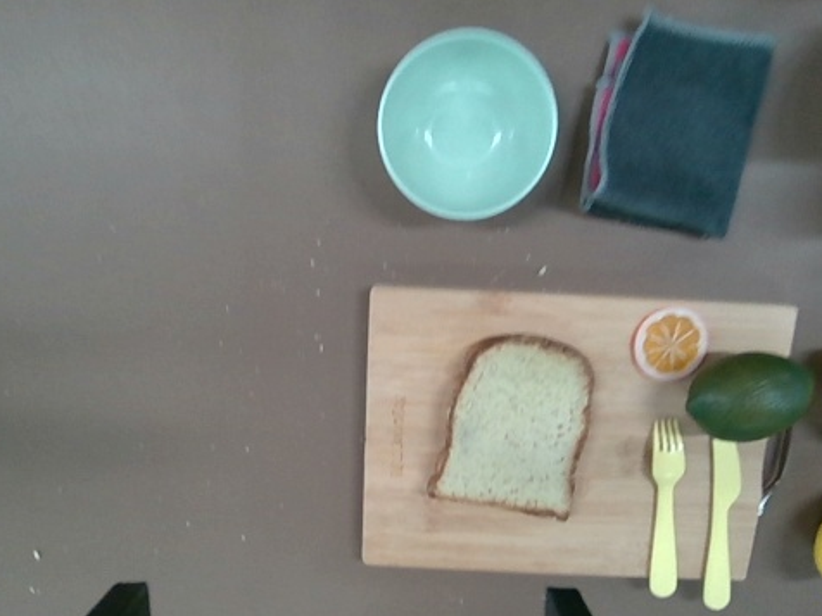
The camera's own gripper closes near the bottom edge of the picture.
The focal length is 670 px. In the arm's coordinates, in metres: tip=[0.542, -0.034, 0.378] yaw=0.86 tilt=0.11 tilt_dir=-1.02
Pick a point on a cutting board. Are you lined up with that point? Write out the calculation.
Cutting board: pixel (422, 332)
Spot straight below the gripper: (394, 335)
Gap right in the picture ≈ 0.021 m
Gap up in the picture ≈ 0.003 m
Picture right, in the arm's axes = (cos(yaw), sin(yaw)) = (cos(0.86), sin(0.86)) = (0.652, 0.758)
Picture up, in the arm's axes = (-sin(yaw), cos(yaw)) = (-0.758, 0.652)
Move = gap right * picture right + gap up * picture up = 0.021 * (0.652, 0.758) + 0.003 * (-0.758, 0.652) = (0.011, 0.018) m
Goal = tip + move = (0.542, -0.034) + (0.011, 0.018) = (0.553, -0.016) m
Distance to move = sqrt(0.011^2 + 0.018^2) = 0.021 m
Lined up (within 0.02 m)? 0.021 >= 0.02, so no
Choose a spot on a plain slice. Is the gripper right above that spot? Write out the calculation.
Plain slice: pixel (518, 421)
Spot straight below the gripper: (394, 335)
Gap right in the picture ≈ 0.096 m
Gap up in the picture ≈ -0.066 m
Picture right, in the arm's axes = (cos(yaw), sin(yaw)) = (cos(0.86), sin(0.86)) = (0.652, 0.758)
Picture up, in the arm's axes = (-sin(yaw), cos(yaw)) = (-0.758, 0.652)
Move = gap right * picture right + gap up * picture up = 0.096 * (0.652, 0.758) + (-0.066) * (-0.758, 0.652) = (0.113, 0.030) m
Goal = tip + move = (0.542, -0.034) + (0.113, 0.030) = (0.655, -0.004) m
Distance to move = sqrt(0.113^2 + 0.030^2) = 0.117 m
Lined up (within 0.02 m)? 0.117 >= 0.02, so no
